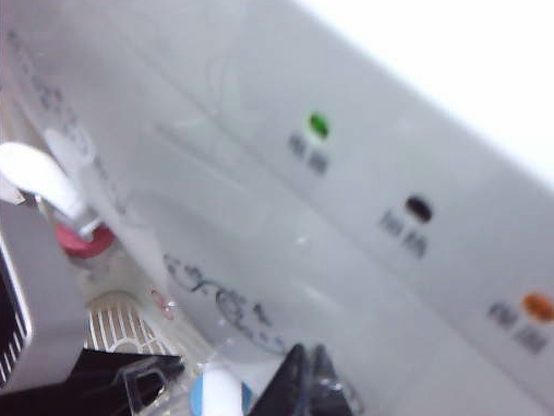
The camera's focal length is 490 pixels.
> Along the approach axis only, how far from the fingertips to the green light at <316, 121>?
Approximately 0.018 meters.
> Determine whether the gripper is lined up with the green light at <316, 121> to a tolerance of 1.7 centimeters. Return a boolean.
false
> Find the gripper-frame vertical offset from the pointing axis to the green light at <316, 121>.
0.039 meters up.
